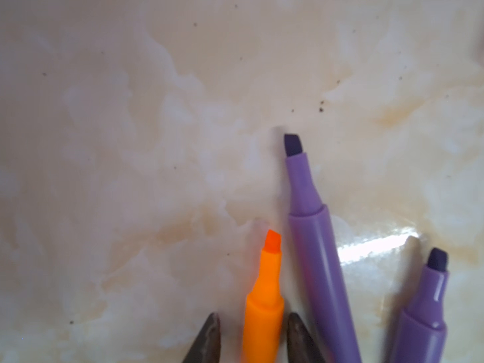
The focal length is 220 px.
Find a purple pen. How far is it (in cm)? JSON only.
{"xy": [310, 220], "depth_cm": 7.7}
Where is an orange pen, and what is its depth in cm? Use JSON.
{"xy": [264, 303], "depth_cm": 8.3}
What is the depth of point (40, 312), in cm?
9.7
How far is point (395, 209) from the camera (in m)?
0.087
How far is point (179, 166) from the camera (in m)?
0.086
